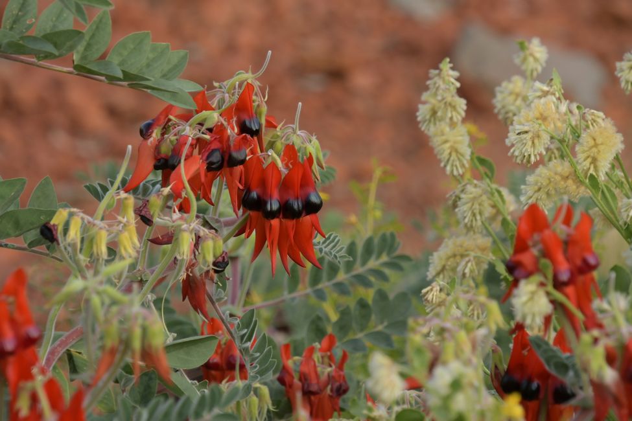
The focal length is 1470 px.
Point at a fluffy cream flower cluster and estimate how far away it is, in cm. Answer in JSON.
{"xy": [445, 119], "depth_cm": 143.2}
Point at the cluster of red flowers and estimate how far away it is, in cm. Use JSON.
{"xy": [240, 171], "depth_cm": 126.5}
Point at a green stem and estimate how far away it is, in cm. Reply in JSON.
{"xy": [114, 186], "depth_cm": 114.9}
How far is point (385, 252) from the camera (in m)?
1.61
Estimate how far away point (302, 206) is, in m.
1.26
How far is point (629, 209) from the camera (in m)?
1.27
